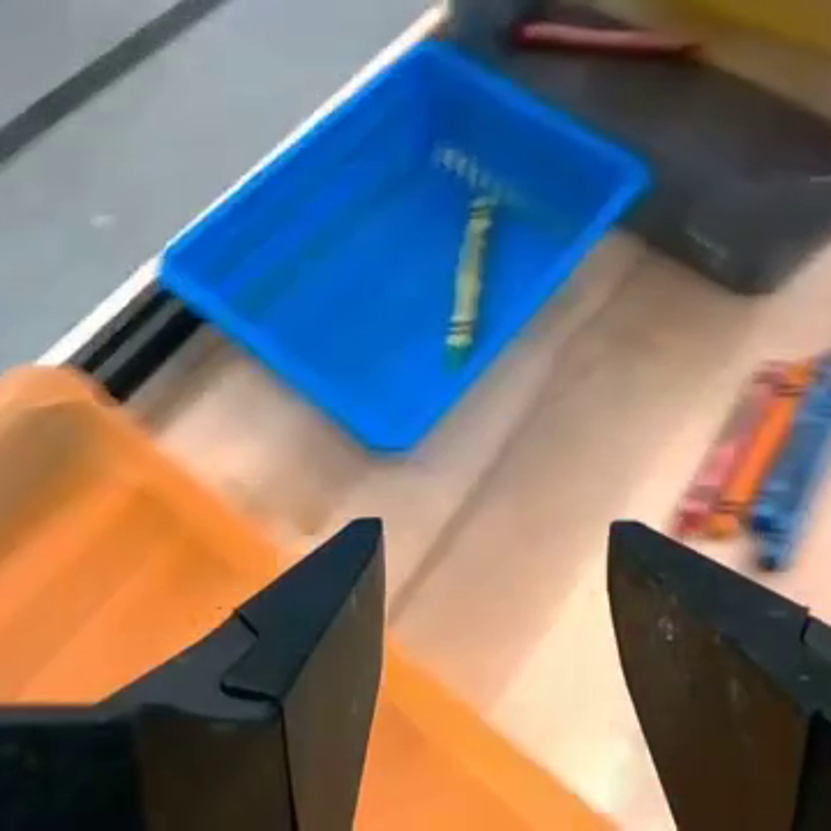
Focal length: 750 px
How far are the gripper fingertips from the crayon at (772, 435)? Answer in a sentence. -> The gap from the gripper tips to the crayon at (772, 435) is around 22.3 cm.
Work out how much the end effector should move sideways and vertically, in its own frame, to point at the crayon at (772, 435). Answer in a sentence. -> The in-plane displacement from the gripper axis to the crayon at (772, 435) amounts to 12.4 cm right and 5.0 cm down.
